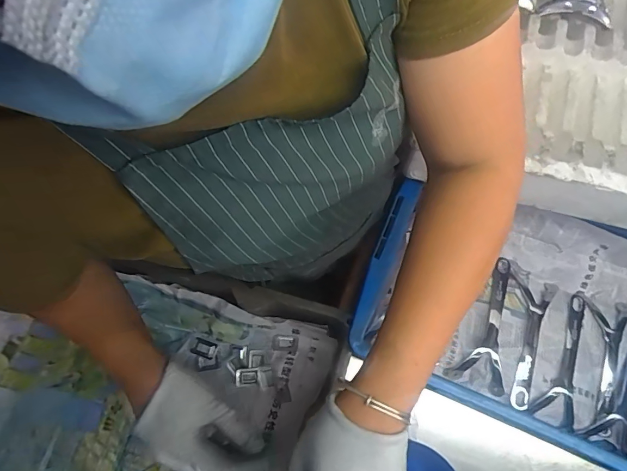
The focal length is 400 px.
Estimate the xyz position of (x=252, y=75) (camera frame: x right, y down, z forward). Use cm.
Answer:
(-3.4, -9.0, 22.6)

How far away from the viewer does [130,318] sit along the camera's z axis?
1.292 ft

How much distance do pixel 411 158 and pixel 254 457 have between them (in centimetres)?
36.1

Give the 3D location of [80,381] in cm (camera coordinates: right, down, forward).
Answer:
(-36.3, 22.8, 64.4)

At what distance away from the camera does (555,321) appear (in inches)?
24.87

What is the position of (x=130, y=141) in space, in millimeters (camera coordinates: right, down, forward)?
(-101, -52, 227)

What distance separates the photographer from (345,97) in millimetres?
255

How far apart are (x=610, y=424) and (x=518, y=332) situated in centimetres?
19.3

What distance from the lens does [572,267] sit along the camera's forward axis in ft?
2.188

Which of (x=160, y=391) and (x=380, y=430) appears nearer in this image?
(x=380, y=430)

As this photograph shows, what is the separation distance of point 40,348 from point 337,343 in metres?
0.476

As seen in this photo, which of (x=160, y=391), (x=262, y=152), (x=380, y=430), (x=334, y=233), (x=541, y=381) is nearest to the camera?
(x=262, y=152)

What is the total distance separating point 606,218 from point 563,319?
0.744ft

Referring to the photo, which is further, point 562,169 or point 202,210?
point 562,169

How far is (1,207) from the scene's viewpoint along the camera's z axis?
0.832 ft

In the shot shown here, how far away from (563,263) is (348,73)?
0.610m

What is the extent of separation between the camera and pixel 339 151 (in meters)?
0.295

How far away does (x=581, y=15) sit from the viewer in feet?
1.650

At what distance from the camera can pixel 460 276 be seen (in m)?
0.304

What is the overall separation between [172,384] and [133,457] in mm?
366

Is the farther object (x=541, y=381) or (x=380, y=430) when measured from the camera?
(x=541, y=381)

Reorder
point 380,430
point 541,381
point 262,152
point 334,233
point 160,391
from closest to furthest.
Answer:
point 262,152 < point 380,430 < point 160,391 < point 334,233 < point 541,381

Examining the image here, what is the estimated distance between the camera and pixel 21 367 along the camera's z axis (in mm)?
645
